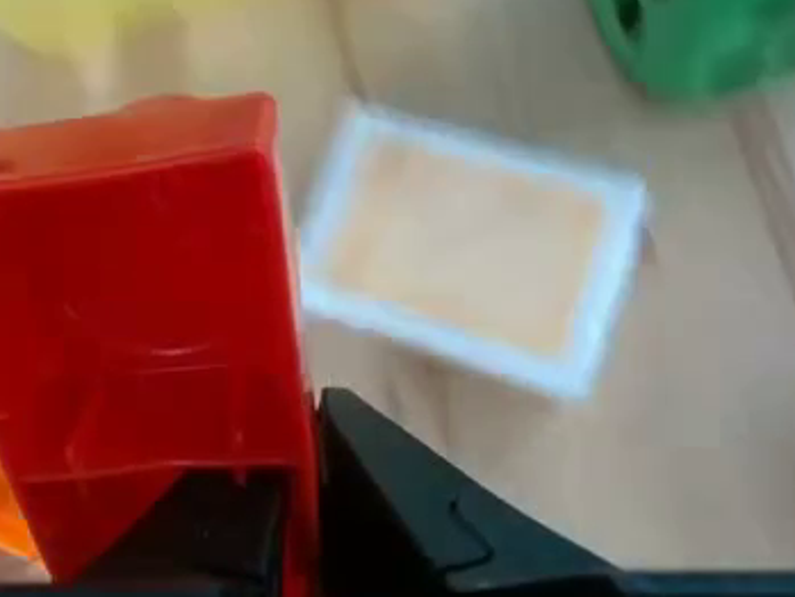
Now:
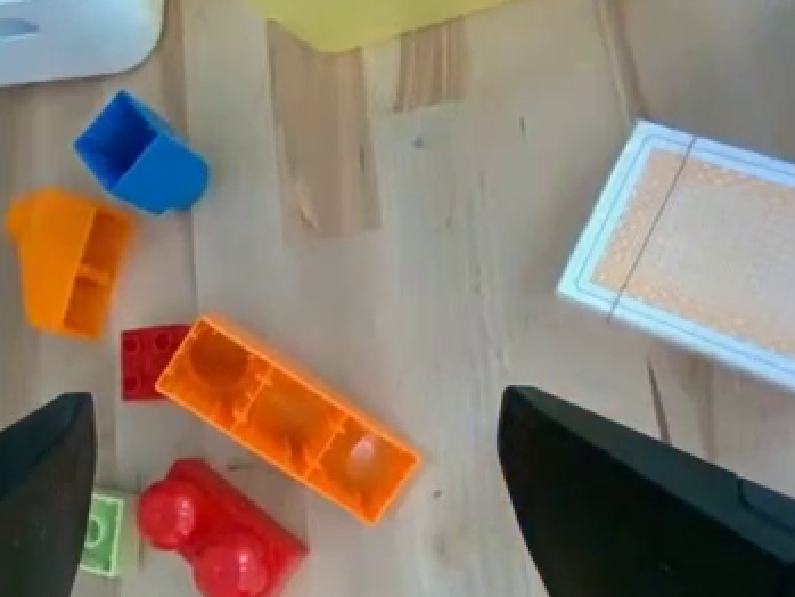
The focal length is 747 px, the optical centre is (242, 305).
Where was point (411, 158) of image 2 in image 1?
hidden
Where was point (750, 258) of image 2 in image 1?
[469, 247]
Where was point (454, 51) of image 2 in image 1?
[174, 49]
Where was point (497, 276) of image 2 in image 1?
hidden
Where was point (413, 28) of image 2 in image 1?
[128, 24]
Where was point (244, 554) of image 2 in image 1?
out of view
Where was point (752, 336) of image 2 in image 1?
[477, 328]
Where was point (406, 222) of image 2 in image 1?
hidden
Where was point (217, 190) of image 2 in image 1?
out of view
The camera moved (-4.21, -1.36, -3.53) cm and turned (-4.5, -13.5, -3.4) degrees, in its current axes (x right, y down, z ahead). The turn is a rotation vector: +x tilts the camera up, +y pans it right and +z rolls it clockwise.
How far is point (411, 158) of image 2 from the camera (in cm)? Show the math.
Match in image 1: hidden, so can't triangulate
Depth by eye ≈ 30.5 cm
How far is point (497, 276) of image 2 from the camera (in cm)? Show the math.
Match in image 1: hidden, so can't triangulate
Depth by eye ≈ 28.2 cm
